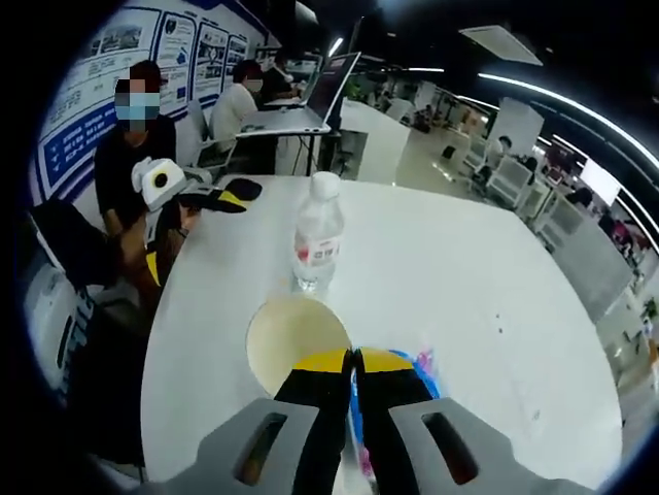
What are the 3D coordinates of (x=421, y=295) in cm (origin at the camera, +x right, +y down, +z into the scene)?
(12.4, 7.6, 36.2)

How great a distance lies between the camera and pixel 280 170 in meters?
1.706

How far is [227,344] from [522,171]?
3.125 meters

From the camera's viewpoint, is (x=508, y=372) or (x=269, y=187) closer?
(x=508, y=372)

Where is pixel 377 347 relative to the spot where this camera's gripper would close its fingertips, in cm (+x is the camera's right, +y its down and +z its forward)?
(2.6, 7.6, 15.4)

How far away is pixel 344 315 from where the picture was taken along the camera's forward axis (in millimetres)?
309

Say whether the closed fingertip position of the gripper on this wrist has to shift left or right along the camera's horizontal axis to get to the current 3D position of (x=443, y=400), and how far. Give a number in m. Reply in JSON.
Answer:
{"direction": "right", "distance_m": 0.021}

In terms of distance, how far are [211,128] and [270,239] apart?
159.7 centimetres

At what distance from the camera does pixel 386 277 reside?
377 mm

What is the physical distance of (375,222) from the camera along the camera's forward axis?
494mm

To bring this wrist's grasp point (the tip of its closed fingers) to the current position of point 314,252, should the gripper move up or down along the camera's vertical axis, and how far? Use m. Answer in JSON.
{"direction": "up", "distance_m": 0.055}

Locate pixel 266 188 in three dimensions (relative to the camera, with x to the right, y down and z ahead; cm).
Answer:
(-21.6, -16.4, 51.8)

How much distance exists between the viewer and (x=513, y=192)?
2174mm

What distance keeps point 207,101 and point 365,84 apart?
12.799 ft

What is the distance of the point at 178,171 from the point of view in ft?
0.775

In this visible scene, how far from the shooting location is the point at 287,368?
0.116 m

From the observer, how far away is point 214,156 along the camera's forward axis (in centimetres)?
137.6

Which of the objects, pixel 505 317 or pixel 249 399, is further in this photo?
pixel 505 317

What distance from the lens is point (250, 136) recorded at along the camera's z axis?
0.464 metres

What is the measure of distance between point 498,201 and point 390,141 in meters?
1.745

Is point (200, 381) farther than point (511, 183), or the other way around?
point (511, 183)

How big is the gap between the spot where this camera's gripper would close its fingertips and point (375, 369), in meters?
0.040

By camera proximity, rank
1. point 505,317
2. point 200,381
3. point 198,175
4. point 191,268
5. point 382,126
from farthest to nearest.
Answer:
point 382,126 → point 198,175 → point 505,317 → point 191,268 → point 200,381

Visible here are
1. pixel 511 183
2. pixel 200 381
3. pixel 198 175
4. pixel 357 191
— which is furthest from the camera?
pixel 511 183

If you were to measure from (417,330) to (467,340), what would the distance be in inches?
3.86

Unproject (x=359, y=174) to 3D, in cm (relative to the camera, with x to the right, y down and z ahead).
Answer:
(9.7, -76.2, 207.4)

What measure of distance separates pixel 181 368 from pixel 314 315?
0.237 metres
